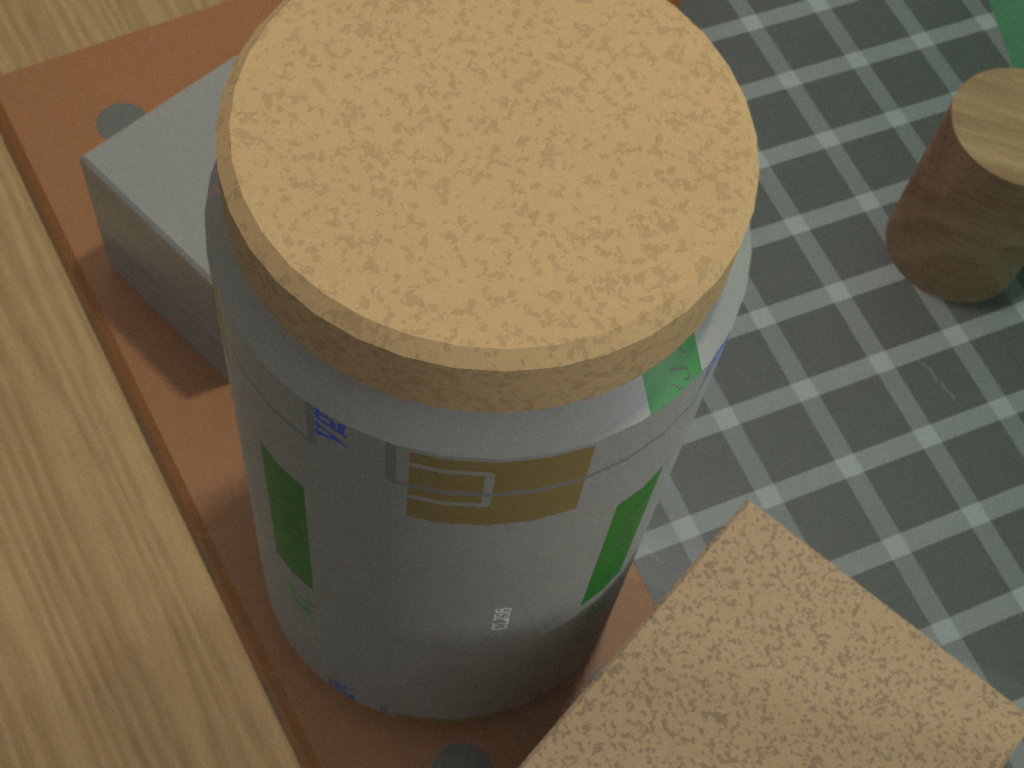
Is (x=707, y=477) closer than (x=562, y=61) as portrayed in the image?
No

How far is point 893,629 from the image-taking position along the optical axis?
0.264 m

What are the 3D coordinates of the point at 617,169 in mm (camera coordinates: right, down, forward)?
(14, -28, 189)

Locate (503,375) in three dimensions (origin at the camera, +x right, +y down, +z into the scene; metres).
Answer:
(-0.001, -0.001, 0.176)

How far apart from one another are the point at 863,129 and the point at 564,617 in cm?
19.6

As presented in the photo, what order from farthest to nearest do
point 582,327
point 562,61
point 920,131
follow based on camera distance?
point 920,131 → point 562,61 → point 582,327

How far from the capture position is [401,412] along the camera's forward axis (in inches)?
7.40

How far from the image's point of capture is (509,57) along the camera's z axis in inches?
7.75

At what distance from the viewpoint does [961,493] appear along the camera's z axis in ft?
1.124

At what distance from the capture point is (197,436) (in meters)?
0.333

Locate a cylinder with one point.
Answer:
(967, 196)

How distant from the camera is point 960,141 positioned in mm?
331

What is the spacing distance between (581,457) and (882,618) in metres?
0.097

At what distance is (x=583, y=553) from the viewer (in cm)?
23.2

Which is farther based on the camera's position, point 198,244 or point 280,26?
point 198,244

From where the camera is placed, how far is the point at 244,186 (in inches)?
7.19

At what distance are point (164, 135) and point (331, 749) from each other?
0.455 ft

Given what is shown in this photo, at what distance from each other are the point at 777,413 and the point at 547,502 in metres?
0.156
